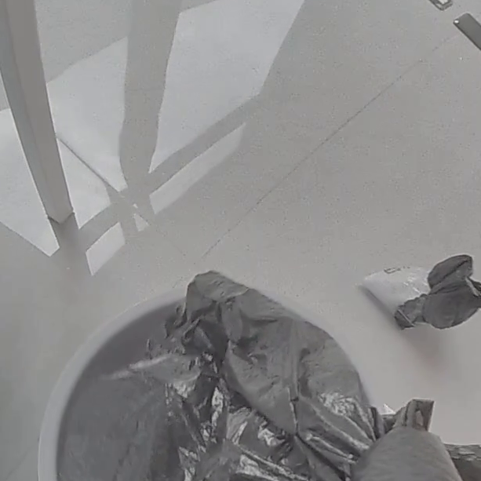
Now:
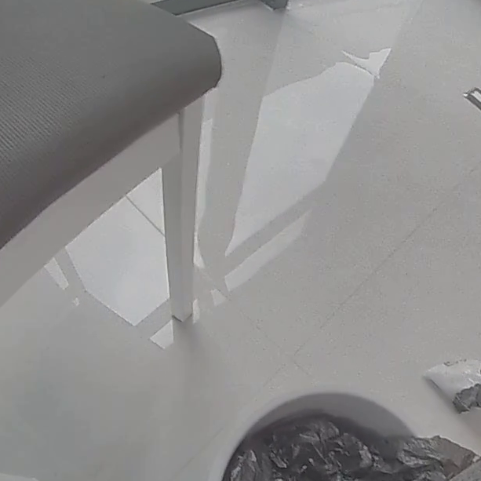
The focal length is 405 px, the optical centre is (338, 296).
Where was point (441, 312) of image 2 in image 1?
[380, 213]
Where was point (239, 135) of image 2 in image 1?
[144, 9]
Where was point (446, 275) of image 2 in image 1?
[386, 172]
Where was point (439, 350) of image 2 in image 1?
[377, 255]
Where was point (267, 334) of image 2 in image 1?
[166, 236]
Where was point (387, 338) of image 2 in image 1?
[315, 241]
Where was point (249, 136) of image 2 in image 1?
[155, 10]
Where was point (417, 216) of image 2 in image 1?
[354, 105]
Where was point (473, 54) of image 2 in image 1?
out of view
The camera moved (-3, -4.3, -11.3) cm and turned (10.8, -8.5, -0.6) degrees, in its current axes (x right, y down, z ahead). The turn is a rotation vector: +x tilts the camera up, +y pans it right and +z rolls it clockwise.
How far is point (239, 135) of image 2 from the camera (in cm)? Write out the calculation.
Same point in image 1: (144, 9)
Lens distortion: too large to triangulate
Depth ≈ 81.8 cm
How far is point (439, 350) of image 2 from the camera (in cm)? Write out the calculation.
Same point in image 1: (377, 255)
Lens distortion: small
With the camera's turn undone = (377, 255) rotated by (-10.8, 8.5, 0.6) degrees = (439, 332)
Parallax in y = 332 − 350 = -18 px
Pixels from centre = 332 − 296 = 36 px
Depth = (focal length × move down − pixels from centre × move ahead) / parallax = (405 × (-4.3) − 36 × (-11.3)) / (-18) = (-1741.5 − (-406.8)) / (-18) = -1334.7 / (-18) = 74.2 cm
